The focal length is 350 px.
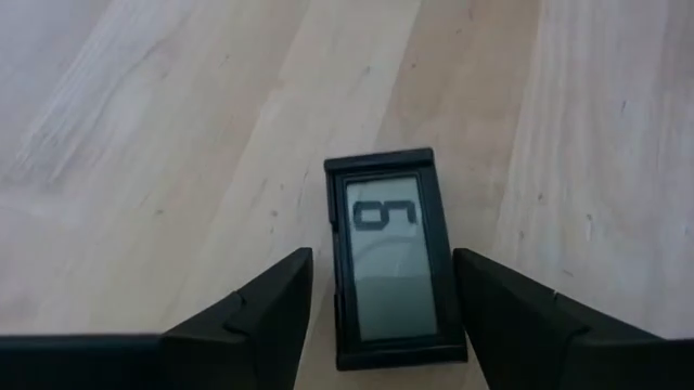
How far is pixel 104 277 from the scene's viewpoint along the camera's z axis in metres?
0.119

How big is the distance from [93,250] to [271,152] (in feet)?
0.234

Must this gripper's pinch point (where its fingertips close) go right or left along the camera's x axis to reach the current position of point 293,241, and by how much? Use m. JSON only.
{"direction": "left", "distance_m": 0.029}

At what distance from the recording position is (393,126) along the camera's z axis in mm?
128

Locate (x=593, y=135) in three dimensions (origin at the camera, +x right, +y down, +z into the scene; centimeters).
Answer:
(8.4, -2.2, 12.0)

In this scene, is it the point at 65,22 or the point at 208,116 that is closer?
the point at 208,116

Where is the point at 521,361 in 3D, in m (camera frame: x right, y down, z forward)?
(0.035, 0.034, 0.072)

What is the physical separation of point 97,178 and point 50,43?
0.077m

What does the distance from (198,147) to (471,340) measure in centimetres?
11.3

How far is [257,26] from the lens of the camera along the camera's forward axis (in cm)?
14.9

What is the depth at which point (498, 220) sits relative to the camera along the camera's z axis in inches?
4.48

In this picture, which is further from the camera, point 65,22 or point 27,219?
point 65,22

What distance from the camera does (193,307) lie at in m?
0.113

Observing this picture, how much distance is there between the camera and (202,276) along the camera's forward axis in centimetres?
11.6

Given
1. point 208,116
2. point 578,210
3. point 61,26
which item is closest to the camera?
point 578,210

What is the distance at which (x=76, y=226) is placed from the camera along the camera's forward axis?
126 millimetres

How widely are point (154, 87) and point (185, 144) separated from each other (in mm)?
33

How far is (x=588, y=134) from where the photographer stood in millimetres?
121

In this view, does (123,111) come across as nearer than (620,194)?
No

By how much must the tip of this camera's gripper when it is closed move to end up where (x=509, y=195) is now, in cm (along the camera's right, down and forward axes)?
(4.3, -2.0, 0.7)

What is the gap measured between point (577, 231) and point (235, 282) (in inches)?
4.37

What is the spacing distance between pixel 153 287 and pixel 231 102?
0.074 m

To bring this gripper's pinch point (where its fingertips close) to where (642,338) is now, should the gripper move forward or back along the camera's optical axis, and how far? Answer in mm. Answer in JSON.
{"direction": "back", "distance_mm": 54}

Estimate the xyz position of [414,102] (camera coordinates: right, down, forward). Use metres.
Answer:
(0.024, -0.036, 0.131)

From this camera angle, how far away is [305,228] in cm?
11.9

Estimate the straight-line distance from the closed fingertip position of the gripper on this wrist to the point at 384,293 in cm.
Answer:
1.3

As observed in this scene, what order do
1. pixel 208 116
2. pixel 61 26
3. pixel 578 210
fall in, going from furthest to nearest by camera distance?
1. pixel 61 26
2. pixel 208 116
3. pixel 578 210
